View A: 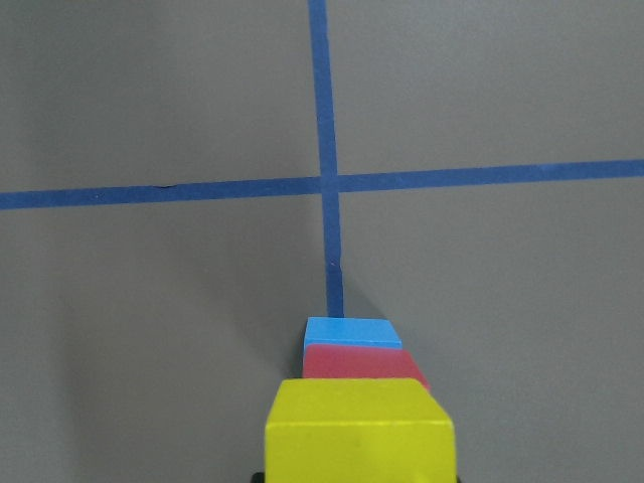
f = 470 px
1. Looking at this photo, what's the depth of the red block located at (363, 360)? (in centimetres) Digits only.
20.8
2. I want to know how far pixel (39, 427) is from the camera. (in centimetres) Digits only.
28.6
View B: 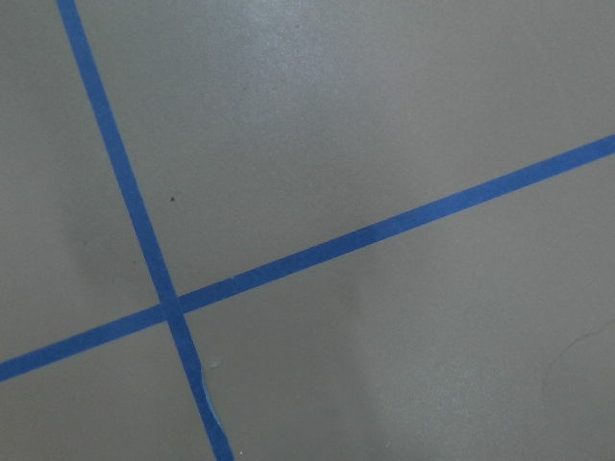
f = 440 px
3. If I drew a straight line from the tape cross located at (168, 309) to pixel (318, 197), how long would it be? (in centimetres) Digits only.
10.7
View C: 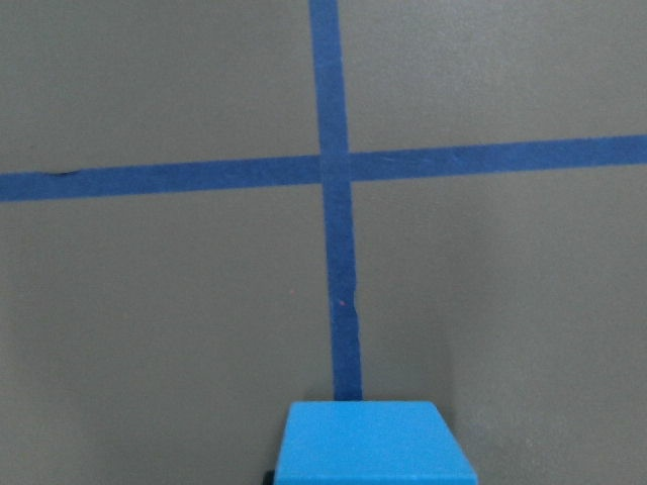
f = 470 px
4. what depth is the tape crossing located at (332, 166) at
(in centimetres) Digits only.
16.4
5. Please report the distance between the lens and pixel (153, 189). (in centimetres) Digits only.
16.5
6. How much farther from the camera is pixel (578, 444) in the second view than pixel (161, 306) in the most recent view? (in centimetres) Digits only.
8.1
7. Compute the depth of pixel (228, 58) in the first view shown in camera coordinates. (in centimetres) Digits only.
26.9
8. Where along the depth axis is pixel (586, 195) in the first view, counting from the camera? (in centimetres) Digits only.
27.1
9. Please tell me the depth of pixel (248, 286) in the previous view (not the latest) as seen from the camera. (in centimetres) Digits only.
25.2
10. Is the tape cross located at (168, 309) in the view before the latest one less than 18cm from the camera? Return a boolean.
false
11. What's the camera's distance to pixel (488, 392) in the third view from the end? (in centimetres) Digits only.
28.0
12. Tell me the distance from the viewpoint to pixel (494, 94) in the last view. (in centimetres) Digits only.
16.2
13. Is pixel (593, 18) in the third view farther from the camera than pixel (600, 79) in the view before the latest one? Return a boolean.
false
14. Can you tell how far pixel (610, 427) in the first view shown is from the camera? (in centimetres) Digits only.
28.0
